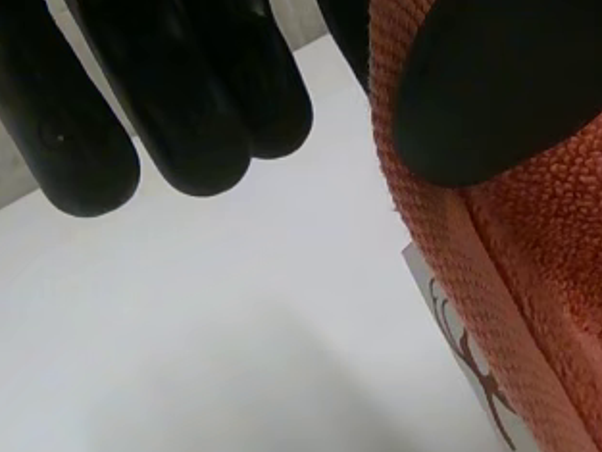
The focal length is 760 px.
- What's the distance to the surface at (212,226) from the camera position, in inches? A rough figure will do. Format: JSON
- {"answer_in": 17}
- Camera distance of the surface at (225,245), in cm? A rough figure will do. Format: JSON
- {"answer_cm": 40}
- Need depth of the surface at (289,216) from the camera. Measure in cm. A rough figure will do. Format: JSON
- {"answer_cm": 40}
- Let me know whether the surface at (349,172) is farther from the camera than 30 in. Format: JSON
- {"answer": false}
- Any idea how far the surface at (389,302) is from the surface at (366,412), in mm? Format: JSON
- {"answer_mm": 59}
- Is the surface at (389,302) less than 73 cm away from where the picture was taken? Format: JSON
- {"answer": true}
